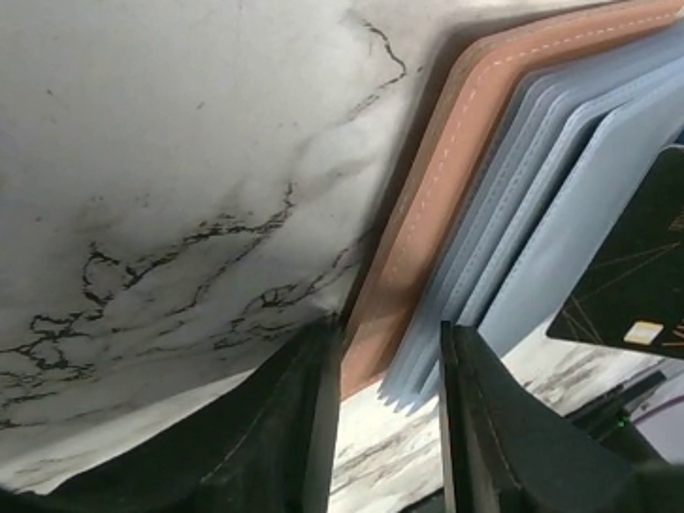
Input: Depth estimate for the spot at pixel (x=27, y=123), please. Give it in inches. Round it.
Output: 3
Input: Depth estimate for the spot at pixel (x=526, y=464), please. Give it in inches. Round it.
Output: 3
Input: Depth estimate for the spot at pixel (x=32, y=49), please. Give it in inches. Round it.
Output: 3
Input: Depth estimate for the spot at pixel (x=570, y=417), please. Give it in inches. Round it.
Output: 21
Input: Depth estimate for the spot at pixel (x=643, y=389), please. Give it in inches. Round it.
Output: 24
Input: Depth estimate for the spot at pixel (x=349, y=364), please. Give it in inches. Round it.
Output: 6
